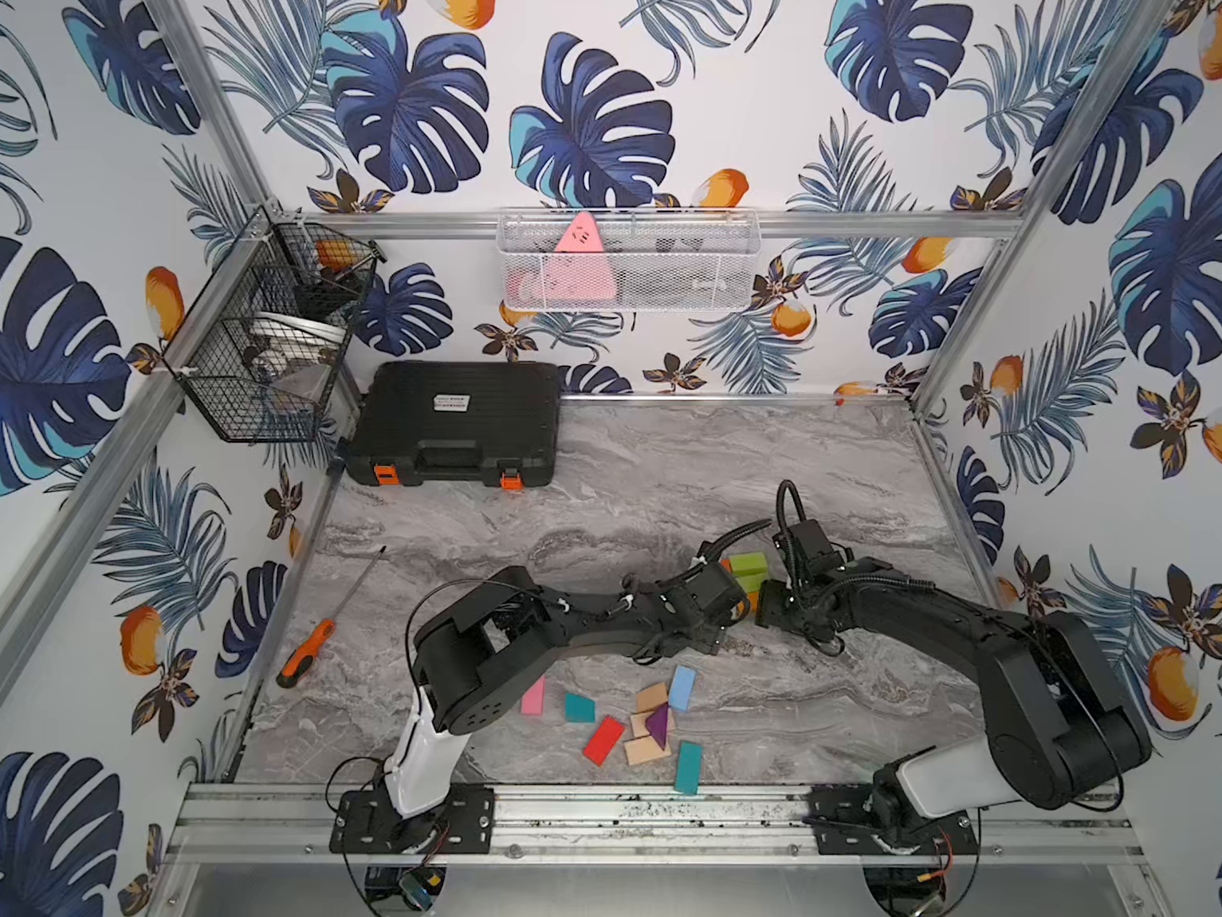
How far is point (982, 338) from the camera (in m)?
1.096
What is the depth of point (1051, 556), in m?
0.912
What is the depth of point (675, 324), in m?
1.140
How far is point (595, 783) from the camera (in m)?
0.799
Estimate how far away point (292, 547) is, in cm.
106.2
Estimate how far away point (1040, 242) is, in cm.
94.7
